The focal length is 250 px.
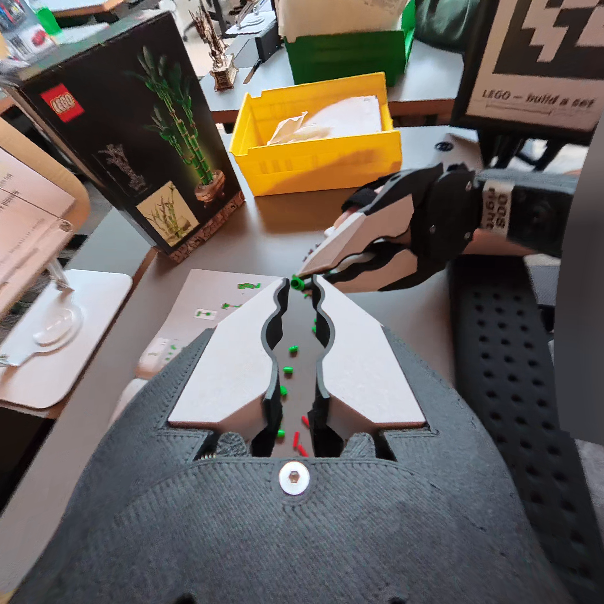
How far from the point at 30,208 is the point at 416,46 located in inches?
39.26

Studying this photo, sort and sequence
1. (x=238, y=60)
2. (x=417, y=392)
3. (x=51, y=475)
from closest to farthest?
1. (x=417, y=392)
2. (x=51, y=475)
3. (x=238, y=60)

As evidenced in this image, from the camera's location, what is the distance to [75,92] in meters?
0.262

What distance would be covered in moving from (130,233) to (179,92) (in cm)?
29.2

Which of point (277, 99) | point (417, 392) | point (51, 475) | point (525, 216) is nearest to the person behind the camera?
point (417, 392)

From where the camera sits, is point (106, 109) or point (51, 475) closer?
point (106, 109)

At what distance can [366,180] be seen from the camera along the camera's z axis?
18.82 inches

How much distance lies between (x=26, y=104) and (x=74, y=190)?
0.110m

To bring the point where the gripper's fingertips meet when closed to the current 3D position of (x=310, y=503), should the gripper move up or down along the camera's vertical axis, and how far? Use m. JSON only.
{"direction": "down", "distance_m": 0.051}

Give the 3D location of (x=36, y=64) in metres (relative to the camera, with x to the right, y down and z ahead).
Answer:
(-0.268, -0.240, 0.256)

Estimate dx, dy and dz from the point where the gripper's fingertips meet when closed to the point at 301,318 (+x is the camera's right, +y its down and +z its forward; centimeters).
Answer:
(0.0, 3.9, 21.8)

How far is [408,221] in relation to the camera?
192 mm

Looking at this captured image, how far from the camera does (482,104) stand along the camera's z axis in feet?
1.567

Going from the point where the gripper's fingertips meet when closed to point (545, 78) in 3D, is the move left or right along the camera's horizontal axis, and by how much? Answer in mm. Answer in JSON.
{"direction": "right", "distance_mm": 392}

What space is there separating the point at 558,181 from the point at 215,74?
913 mm

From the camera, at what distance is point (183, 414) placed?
0.066 meters

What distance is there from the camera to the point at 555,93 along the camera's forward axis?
1.353 feet

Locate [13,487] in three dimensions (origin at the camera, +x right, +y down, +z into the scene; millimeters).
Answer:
(-358, 231, 315)

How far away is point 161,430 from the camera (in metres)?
0.063

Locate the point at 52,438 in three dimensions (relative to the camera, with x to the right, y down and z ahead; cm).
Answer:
(-32.3, 17.7, 32.8)

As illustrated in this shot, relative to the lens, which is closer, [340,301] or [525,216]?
[340,301]

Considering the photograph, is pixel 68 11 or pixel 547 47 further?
pixel 68 11

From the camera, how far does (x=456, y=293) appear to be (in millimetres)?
341

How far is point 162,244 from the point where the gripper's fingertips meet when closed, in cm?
35.3

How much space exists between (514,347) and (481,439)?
1.017ft

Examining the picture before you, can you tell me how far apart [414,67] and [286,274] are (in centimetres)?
70.0

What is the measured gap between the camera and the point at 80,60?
255 millimetres
